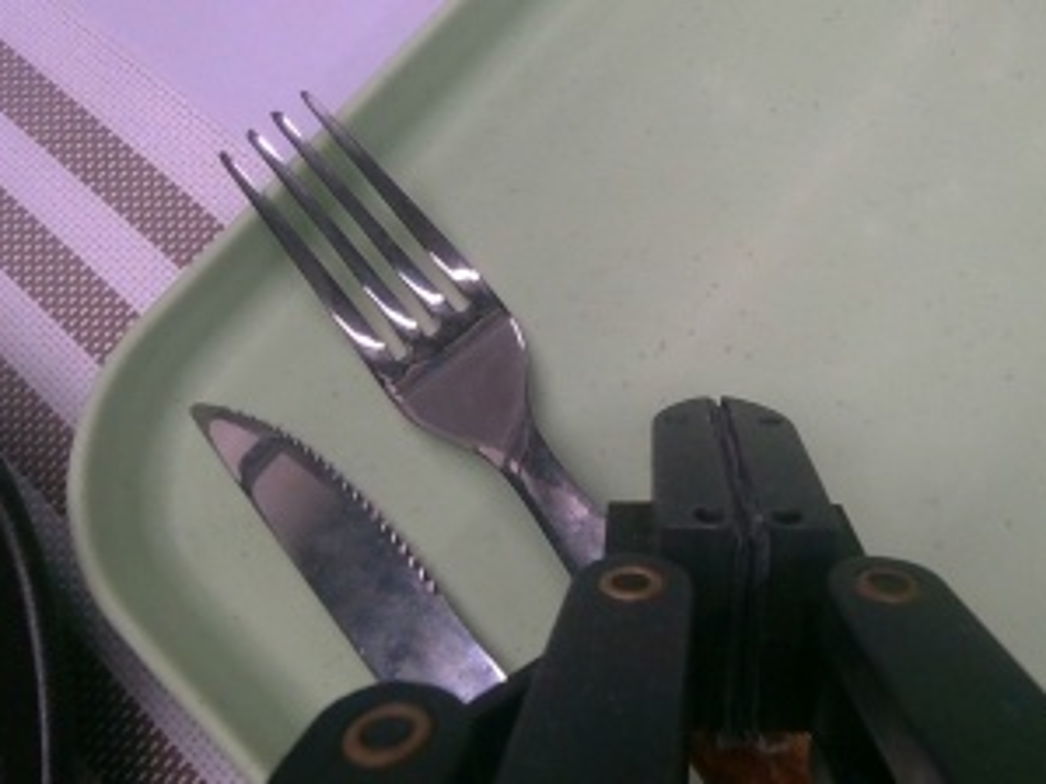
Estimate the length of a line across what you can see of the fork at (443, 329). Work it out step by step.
Physical span ~ 2.4 cm
Edges: (380, 379), (493, 291)
Apparent span = sqrt((493 - 380)**2 + (379 - 291)**2) = 143 px
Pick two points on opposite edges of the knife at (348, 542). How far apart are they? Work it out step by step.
Physical span ~ 1.5 cm
Edges: (304, 575), (383, 517)
Apparent span = sqrt((383 - 304)**2 + (575 - 517)**2) = 98 px
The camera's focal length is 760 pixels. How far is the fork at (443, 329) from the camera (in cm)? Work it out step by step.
Depth = focal length * physical span / apparent span = 760 * 2.4 / 143 = 12.8 cm
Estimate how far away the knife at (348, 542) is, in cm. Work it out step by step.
Depth = focal length * physical span / apparent span = 760 * 1.5 / 98 = 11.6 cm
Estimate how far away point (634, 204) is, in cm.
13.0
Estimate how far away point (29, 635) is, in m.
0.102
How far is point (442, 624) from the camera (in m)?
0.114
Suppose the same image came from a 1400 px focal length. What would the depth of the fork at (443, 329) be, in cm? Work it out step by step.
Depth = focal length * physical span / apparent span = 1400 * 2.4 / 143 = 23.5 cm
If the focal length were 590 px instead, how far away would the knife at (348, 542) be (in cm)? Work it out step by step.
Depth = focal length * physical span / apparent span = 590 * 1.5 / 98 = 9.0 cm
